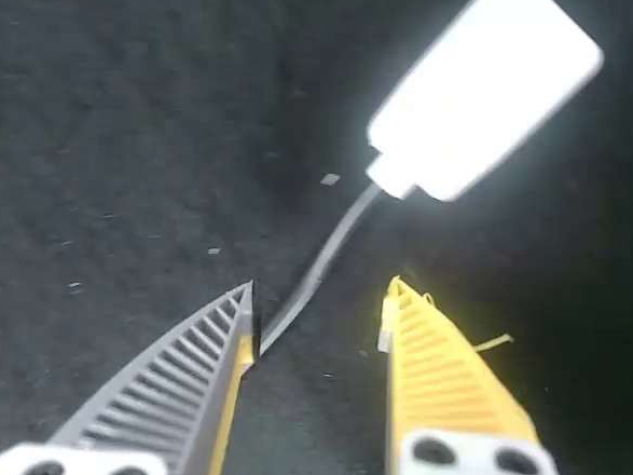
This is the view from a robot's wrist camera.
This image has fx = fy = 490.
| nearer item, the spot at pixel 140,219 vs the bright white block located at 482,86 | The bright white block located at 482,86 |
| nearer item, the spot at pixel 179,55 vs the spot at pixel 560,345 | The spot at pixel 179,55 |
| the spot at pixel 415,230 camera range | 14.3 cm |
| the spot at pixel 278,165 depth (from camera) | 13.9 cm |
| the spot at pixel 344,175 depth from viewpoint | 14.0 cm |
